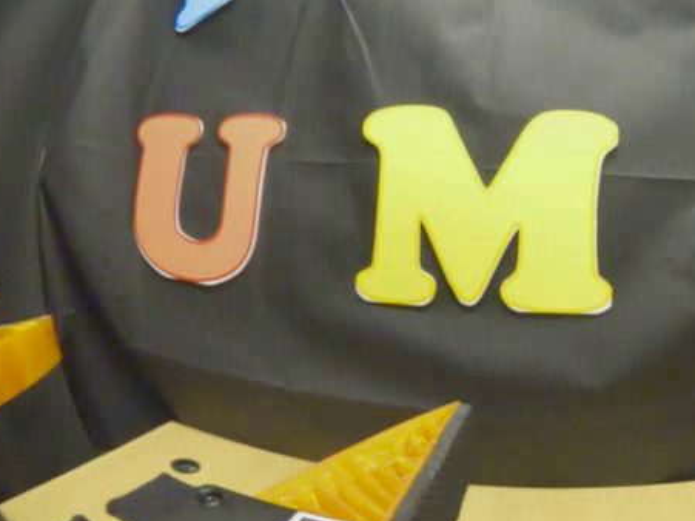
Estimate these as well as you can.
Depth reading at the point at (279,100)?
0.742 m

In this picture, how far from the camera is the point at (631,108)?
0.546 m

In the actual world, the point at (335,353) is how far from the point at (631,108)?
0.571 m

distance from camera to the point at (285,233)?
0.737 m

